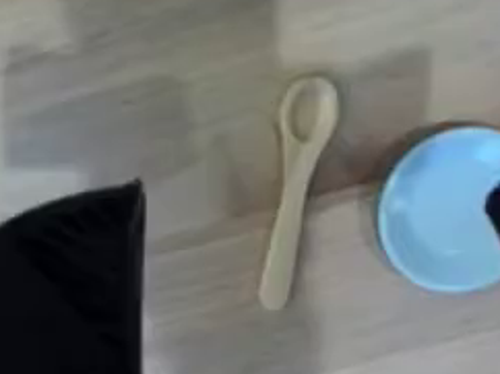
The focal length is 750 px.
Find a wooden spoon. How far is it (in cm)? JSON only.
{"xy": [294, 191], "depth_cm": 34.0}
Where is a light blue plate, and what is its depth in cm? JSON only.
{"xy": [455, 209], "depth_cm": 35.0}
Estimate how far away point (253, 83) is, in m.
0.333
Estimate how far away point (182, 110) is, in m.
0.334
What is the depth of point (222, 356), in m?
0.362
